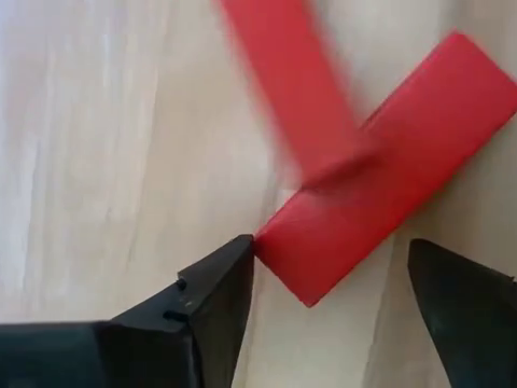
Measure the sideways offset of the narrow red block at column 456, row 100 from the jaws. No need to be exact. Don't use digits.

Three centimetres right.

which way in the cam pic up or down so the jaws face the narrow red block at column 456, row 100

Up.

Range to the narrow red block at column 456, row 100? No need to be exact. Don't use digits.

Ten centimetres.

